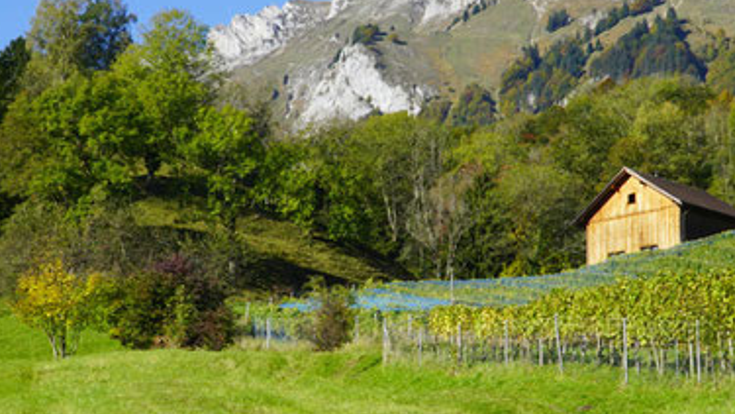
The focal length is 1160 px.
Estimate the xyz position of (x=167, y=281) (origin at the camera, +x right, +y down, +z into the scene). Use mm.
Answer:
(-8677, 3187, 50773)

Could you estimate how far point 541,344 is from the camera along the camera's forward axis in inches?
1525

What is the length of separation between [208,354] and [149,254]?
28.0m

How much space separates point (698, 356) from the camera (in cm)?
3453

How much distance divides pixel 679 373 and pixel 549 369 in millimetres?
3723

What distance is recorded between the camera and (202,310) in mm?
50449

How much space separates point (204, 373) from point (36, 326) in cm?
1629

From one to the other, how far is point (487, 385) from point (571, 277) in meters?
20.2

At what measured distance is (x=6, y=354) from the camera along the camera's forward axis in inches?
2129

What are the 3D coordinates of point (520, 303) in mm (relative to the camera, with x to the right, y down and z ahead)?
(5710, 3550, 44302)

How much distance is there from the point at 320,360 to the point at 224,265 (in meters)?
31.7

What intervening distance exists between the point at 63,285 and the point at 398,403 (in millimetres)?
22580

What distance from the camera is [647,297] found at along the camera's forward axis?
35933mm

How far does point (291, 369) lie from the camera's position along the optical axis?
40222 millimetres

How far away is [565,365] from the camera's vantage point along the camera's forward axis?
121 feet

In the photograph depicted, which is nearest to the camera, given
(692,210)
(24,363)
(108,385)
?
(108,385)

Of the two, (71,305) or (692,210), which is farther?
(692,210)

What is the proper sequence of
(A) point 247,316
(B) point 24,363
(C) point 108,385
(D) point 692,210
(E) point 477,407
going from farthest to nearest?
(D) point 692,210, (A) point 247,316, (B) point 24,363, (C) point 108,385, (E) point 477,407

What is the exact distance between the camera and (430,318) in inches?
1715

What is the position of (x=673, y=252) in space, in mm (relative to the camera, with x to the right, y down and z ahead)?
(13685, 1965, 52927)

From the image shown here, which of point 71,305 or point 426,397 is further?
point 71,305

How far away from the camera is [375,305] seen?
50.8 metres

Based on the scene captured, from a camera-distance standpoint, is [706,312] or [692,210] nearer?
[706,312]
